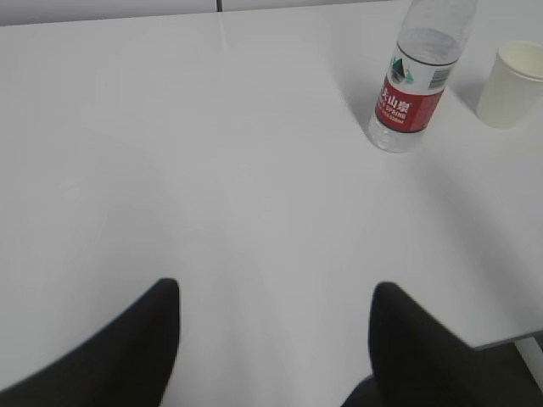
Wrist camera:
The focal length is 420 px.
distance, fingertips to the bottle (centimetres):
34.2
